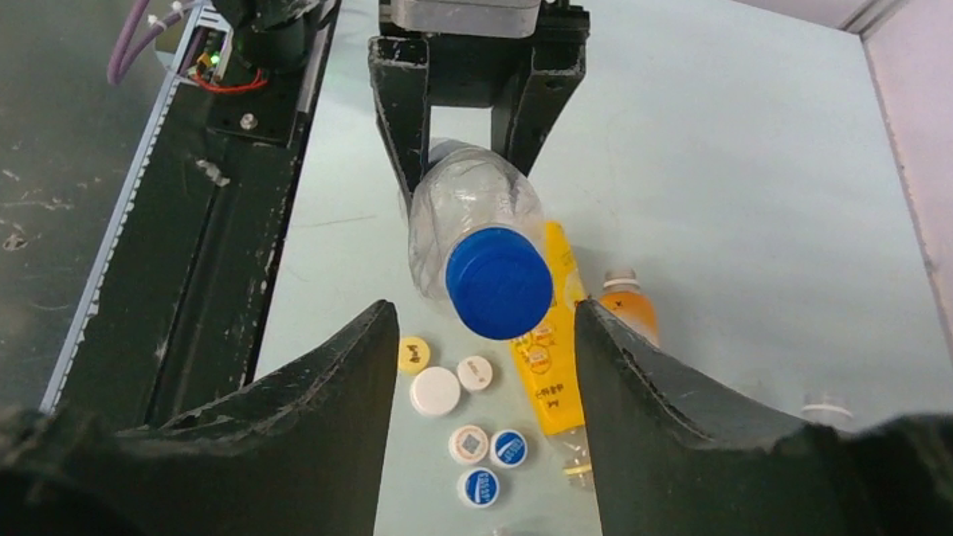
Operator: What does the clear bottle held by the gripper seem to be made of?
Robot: Transparent plastic
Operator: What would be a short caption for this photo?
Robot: Robot gripper holding a capped bottle
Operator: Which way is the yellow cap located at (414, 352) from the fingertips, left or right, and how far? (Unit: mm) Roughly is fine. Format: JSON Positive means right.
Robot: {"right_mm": -58}
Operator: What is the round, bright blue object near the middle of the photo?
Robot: It is the cap of a clear bottle.
